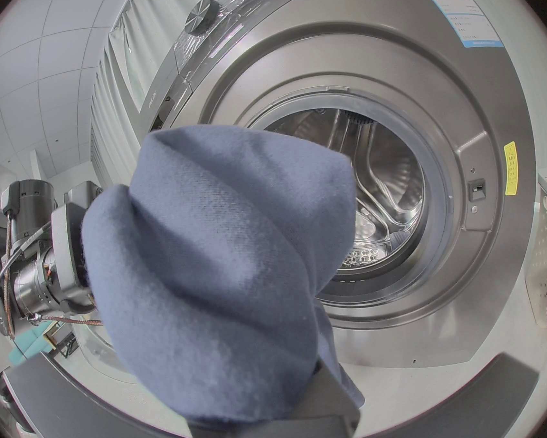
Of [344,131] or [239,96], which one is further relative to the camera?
[344,131]

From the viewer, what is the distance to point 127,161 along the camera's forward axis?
1208mm

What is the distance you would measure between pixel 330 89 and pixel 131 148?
5.639 ft

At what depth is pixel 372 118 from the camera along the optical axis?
0.133 metres

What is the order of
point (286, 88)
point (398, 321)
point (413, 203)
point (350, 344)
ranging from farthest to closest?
point (413, 203), point (350, 344), point (398, 321), point (286, 88)

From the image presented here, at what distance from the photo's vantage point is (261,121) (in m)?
0.189

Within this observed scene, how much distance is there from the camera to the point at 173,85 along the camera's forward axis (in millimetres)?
197

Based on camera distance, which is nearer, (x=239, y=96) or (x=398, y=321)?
(x=239, y=96)

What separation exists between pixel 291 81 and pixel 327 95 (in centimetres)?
4.6

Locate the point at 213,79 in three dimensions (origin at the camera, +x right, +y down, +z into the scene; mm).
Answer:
(-79, -189, 178)

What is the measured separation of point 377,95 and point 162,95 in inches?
12.76

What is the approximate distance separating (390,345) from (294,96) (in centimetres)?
46.9

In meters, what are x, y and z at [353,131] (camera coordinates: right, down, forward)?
(0.209, -0.229, 0.384)

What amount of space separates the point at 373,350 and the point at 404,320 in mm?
146

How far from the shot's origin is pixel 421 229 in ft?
0.623

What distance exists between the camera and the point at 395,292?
20.3 centimetres

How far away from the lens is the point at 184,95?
20.7 centimetres

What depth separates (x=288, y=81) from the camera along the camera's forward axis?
15.5cm

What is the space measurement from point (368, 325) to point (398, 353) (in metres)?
0.140

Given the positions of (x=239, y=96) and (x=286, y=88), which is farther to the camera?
(x=239, y=96)

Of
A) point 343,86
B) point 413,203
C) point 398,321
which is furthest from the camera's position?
point 413,203

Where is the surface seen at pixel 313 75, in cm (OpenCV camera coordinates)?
(4.3, -15.1, 14.1)

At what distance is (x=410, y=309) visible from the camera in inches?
7.97
